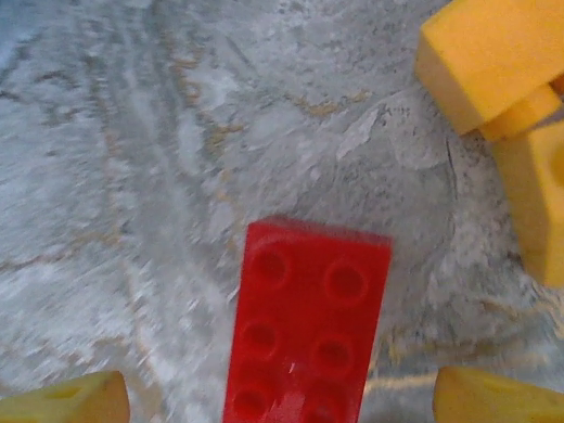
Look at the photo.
Input: distance from camera to the red lego at <306, 350>?
(A) 0.053 meters
(B) 0.289 meters
(C) 0.164 meters
(D) 0.093 meters
Output: D
Input: Okay, the surface at <466, 222> versus the tabletop at <145, 165>: which one's closer to the camera?
(A) the surface at <466, 222>
(B) the tabletop at <145, 165>
Output: A
Input: In three-dimensional space, how far apart are the red lego at <306, 350> and the tabletop at <145, 165>?
(A) 0.040 meters
(B) 0.068 meters
Output: B
Input: How far is the surface at <99, 34> from me, looking through this camera?
(A) 0.240 meters
(B) 0.060 meters
(C) 0.120 meters
(D) 0.030 meters
Output: C
Input: How far into the scene is the surface at <84, 269>, counting from the camera?
(A) 0.085 meters
(B) 0.129 meters
Output: B
Input: Which is at a greater distance from the camera, the surface at <52, 229> or the surface at <296, 126>?
(A) the surface at <296, 126>
(B) the surface at <52, 229>
Output: B
Input: Where along the depth axis is the surface at <94, 85>, counting from the camera?
(A) 0.122 meters
(B) 0.190 meters
Output: A
